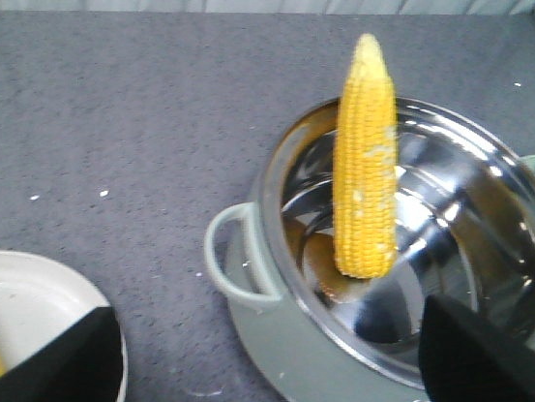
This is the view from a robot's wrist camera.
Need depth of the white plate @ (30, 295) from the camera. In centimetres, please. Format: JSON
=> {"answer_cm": 36.6}
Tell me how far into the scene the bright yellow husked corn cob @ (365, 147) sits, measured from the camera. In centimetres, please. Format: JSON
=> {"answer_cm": 35.0}
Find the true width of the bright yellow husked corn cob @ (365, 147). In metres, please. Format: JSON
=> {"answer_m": 0.047}
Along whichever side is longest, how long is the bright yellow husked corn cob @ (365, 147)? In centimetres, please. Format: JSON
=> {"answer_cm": 18.2}
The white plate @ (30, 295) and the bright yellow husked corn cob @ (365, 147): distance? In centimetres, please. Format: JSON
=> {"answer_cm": 27.5}
